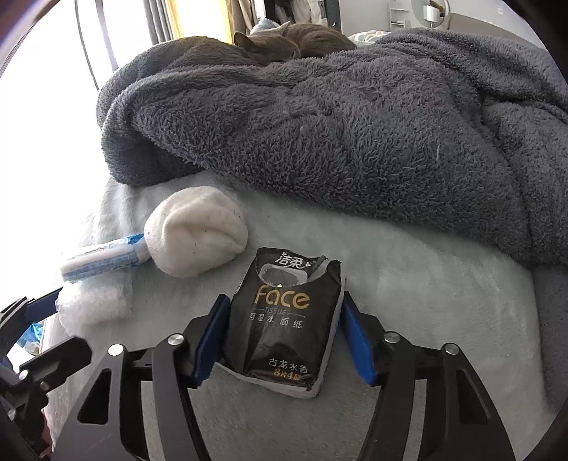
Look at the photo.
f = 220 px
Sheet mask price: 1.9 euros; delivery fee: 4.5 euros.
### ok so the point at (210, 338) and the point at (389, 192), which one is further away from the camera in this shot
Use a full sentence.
When the point at (210, 338) and the point at (389, 192) are compared by camera distance, the farther is the point at (389, 192).

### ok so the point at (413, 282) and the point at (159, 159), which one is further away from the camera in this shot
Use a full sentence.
Between the point at (413, 282) and the point at (159, 159), the one lying at greater depth is the point at (159, 159).

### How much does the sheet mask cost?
The sheet mask costs 1.9 euros.

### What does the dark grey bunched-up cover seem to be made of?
It seems to be made of a soft, fluffy fabric like fleece or terry cloth.

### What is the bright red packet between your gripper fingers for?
The packet is black, not red; it says 'FACE'.

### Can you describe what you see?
My dark gripper is reaching over a pale grey fabric surface towards a small shiny packet, with some white bundled items to the left and a fluffy dark grey cover behind.

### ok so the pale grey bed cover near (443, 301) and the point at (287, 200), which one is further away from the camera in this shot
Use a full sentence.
Out of the pale grey bed cover near (443, 301) and the point at (287, 200), the one further from the camera is the point at (287, 200).

